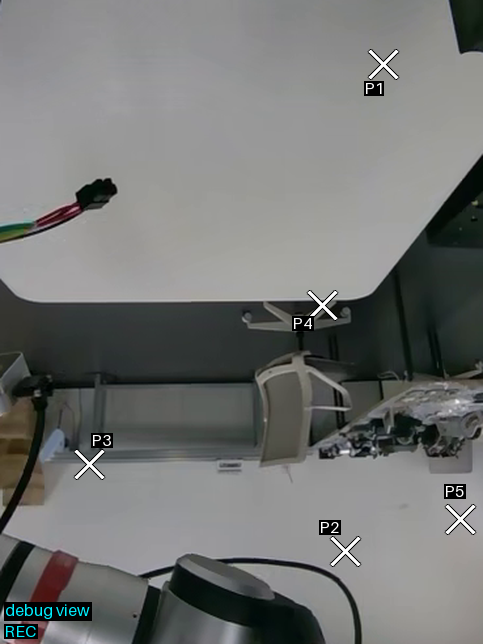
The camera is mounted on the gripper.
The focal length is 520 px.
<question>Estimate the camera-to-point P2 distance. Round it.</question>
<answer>Relative to the camera, point P2 sits at a depth of 4.8 meters.</answer>
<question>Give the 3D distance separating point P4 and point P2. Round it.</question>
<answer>The straight-line distance between point P4 and point P2 is 2.8 meters.</answer>
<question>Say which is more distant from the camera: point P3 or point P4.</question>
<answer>Of the two, point P3 and point P4, the farther is point P3.</answer>
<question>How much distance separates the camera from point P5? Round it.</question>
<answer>The distance from the camera to point P5 is 4.9 meters.</answer>
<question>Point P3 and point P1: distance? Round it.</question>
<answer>Going straight from point P3 to point P1 covers 5.0 meters.</answer>
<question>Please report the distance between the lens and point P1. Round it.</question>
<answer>The range from the camera to point P1 is 0.5 meters.</answer>
